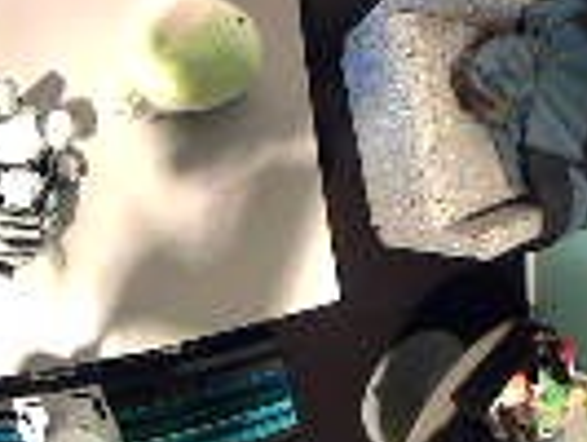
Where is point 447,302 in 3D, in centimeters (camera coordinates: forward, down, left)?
(144.8, 40.0, -73.5)

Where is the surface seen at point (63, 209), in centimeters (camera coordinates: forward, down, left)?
(31.4, -1.1, 24.1)

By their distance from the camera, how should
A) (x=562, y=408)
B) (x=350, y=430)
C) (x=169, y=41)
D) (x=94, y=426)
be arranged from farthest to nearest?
(x=350, y=430) → (x=562, y=408) → (x=94, y=426) → (x=169, y=41)

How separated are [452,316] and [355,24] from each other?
4.718ft

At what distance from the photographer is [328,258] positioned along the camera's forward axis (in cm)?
40.8

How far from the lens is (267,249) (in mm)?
385

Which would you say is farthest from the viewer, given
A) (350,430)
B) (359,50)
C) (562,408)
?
(350,430)

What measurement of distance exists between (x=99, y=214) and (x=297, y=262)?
8.95 inches

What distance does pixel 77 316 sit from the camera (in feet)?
1.045

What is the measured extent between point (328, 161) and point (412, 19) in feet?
1.928

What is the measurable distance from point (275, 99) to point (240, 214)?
142 mm

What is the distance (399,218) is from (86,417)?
95.3 cm

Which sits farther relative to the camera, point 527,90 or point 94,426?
point 527,90

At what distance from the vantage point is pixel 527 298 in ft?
5.529

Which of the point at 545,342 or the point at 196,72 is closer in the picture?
the point at 196,72

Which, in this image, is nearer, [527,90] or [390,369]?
[527,90]

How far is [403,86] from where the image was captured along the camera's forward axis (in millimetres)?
842

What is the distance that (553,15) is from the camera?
736 mm

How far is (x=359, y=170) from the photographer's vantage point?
128.6cm

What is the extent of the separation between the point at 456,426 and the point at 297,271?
82.0 centimetres

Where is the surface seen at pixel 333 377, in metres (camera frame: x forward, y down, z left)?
(1.254, 0.635, -0.144)

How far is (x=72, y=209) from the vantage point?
319 mm

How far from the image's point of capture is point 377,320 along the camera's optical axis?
1319 mm
